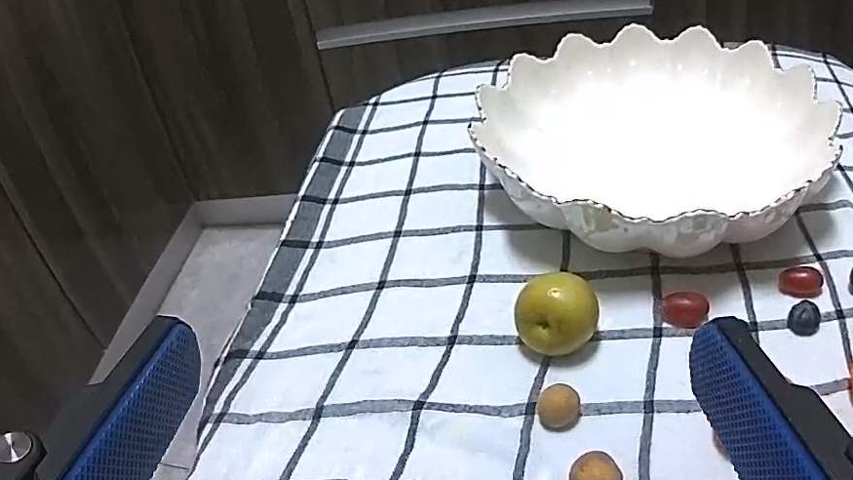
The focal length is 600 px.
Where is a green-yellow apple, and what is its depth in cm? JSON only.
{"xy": [555, 313], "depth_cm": 30.9}
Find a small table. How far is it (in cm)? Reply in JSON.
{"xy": [282, 270], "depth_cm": 41.8}
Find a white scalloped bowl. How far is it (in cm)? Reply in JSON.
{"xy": [657, 136], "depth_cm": 49.3}
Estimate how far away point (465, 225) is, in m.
0.442
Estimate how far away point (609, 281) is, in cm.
37.2
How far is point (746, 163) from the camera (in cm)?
43.8
